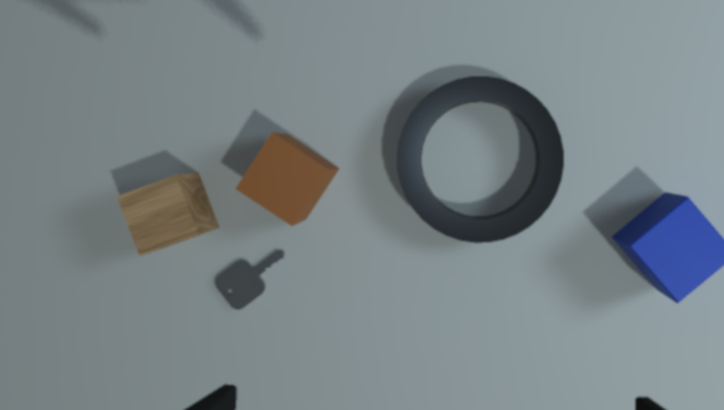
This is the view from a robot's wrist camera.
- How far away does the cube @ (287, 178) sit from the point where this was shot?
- 43.1 cm
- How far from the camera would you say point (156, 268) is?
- 49.0 cm
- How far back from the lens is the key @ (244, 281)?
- 47.9 cm
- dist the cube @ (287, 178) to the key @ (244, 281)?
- 9.0 cm
